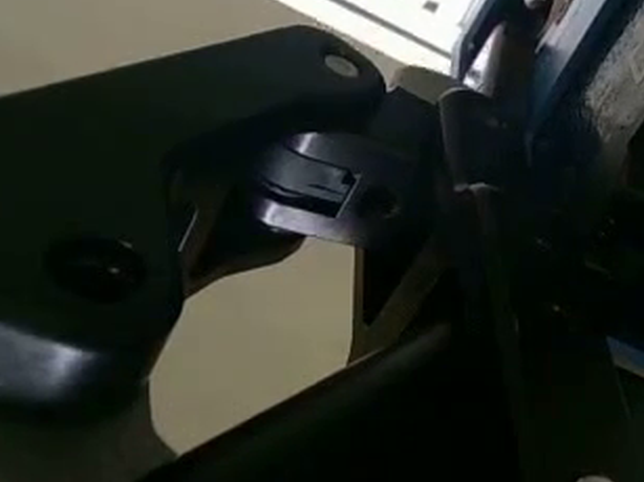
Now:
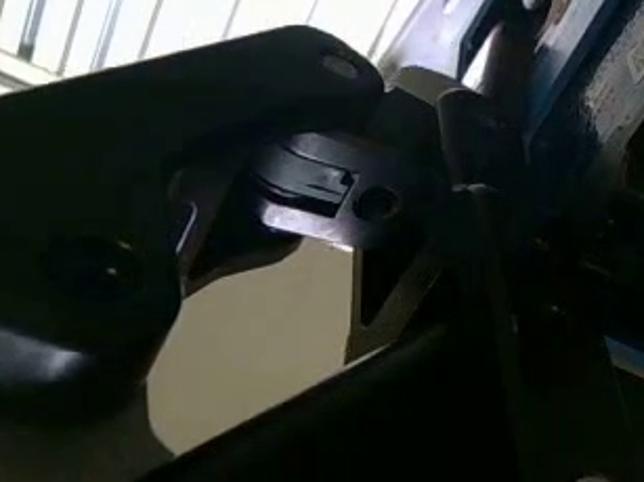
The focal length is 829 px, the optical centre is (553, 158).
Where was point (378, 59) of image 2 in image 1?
out of view
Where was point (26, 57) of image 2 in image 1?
out of view
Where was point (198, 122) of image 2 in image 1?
on the gripper
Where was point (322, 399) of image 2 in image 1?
on the gripper
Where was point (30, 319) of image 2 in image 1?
on the gripper
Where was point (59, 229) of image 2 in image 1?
on the gripper
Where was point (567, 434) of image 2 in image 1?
on the gripper
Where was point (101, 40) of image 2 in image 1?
out of view
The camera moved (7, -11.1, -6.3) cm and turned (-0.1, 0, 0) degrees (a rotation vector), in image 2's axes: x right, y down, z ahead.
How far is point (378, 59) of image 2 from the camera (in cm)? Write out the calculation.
In image 1: out of view, so can't triangulate
Depth by eye ~ 49.1 cm
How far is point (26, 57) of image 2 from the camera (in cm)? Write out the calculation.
In image 1: out of view, so can't triangulate
Depth by eye ~ 49.1 cm
